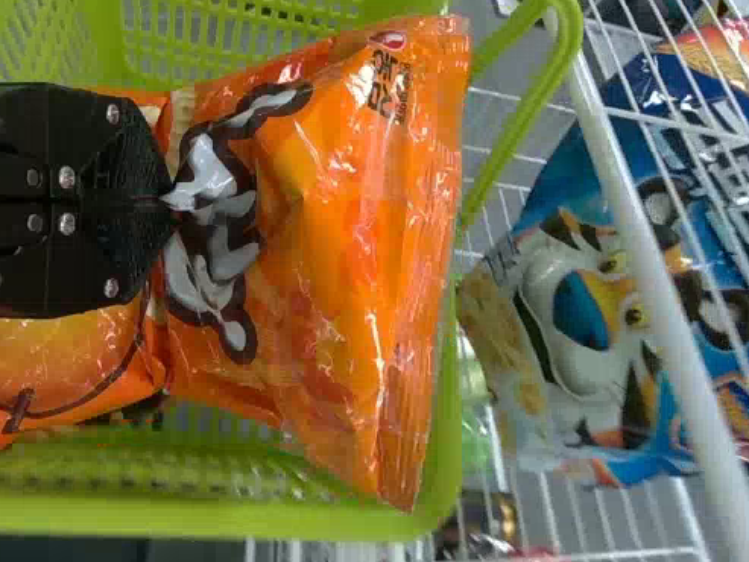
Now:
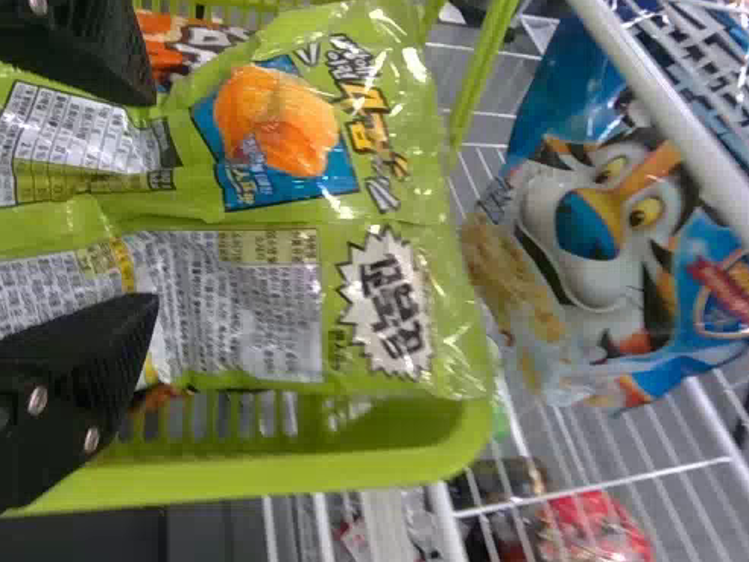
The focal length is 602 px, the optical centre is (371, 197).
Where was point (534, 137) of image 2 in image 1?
[552, 202]
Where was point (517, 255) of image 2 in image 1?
[512, 323]
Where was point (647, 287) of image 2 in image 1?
[631, 387]
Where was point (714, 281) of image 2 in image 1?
hidden
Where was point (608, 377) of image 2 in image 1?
[581, 457]
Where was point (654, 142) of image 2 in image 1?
[666, 241]
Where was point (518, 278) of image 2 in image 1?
[510, 345]
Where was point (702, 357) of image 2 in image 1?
[676, 464]
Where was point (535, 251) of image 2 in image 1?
[530, 322]
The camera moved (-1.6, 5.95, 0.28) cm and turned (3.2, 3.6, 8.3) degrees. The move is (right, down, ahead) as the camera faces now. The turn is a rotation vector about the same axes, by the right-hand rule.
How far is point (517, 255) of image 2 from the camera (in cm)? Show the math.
Match in image 1: (512, 323)
Lens distortion: small
With the camera's turn undone = (512, 323) rotated by (-3.2, -3.6, -8.3) degrees = (493, 337)
Disparity in y = 337 - 255 = 82 px
Pixels from centre = 337 - 197 = 140 px
Depth = (focal length * move down - pixels from centre * move ahead) / disparity = (602 * 5.95 - 140 * 0.28) / 82 = (3581.9 - 39.2) / 82 = 3542.7 / 82 = 43.2 cm
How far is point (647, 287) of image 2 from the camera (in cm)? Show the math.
Match in image 1: (631, 387)
Lens distortion: small
With the camera's turn undone = (631, 387) rotated by (-3.2, -3.6, -8.3) degrees = (618, 382)
Disparity in y = 382 - 287 = 95 px
Pixels from centre = 382 - 197 = 185 px
Depth = (focal length * move down - pixels from centre * move ahead) / disparity = (602 * 5.95 - 185 * 0.28) / 95 = (3581.9 - 51.8) / 95 = 3530.1 / 95 = 37.2 cm
